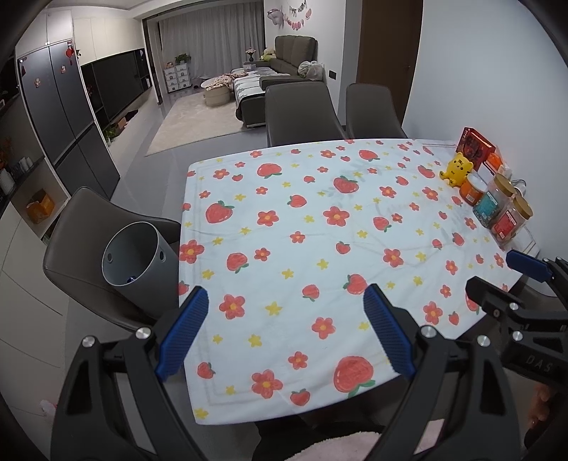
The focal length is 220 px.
Question: How far does the camera sit from the strawberry tablecloth located at (320, 231)? Tell me briefly.
Answer: I'd estimate 52.1 cm.

Question: How far does the camera sit from the point at (419, 279)? Tell me briefly.
Answer: I'd estimate 42.9 cm.

Question: How far does the camera sit from the point at (254, 327)? Tell me briefly.
Answer: I'd estimate 38.1 cm.

Question: How far does the camera sit from the point at (457, 179)? Tell me briefly.
Answer: I'd estimate 62.3 cm.

Question: How far does the camera sit from the point at (345, 70)? Tell me briefly.
Answer: I'd estimate 177.5 cm.

Question: How far does the camera sit from the point at (249, 124)? Tell me briefly.
Answer: I'd estimate 235.7 cm.

